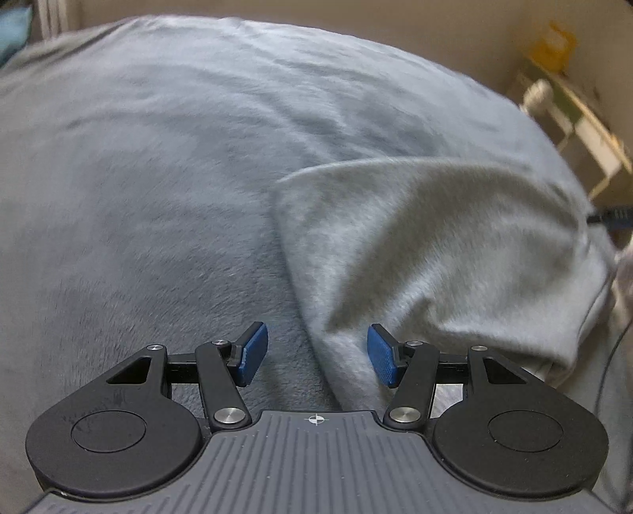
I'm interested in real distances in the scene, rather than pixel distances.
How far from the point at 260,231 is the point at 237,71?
0.258 m

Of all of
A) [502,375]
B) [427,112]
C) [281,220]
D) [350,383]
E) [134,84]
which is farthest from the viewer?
[427,112]

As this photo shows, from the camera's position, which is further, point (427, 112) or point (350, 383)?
point (427, 112)

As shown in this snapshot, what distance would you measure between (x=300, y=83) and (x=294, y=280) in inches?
11.19

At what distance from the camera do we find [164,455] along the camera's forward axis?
47 mm

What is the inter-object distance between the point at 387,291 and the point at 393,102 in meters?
0.318

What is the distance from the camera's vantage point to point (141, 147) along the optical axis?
0.219m

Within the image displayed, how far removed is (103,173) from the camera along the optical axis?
0.196 metres

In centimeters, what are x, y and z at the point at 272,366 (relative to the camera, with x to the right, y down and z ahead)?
(-2.6, 6.0, 16.2)

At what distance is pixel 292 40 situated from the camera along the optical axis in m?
0.419

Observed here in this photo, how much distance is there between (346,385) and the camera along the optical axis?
0.146 m

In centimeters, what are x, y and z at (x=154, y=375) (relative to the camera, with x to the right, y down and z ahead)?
(-4.8, 3.4, 7.4)

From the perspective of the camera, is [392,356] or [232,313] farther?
[232,313]

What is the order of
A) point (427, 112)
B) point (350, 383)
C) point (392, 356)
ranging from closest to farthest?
point (392, 356), point (350, 383), point (427, 112)

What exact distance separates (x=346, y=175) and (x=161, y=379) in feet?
0.588

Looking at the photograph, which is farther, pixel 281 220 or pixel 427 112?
pixel 427 112

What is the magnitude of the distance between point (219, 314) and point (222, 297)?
0.038 ft

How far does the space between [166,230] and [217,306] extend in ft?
0.223

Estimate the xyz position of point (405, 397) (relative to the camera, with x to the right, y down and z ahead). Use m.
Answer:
(0.023, 0.037, 0.071)

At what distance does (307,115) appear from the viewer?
0.977ft

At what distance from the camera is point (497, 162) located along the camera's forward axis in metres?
0.380

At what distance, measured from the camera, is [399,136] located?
32.7 centimetres

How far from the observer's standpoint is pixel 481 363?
8.1 centimetres
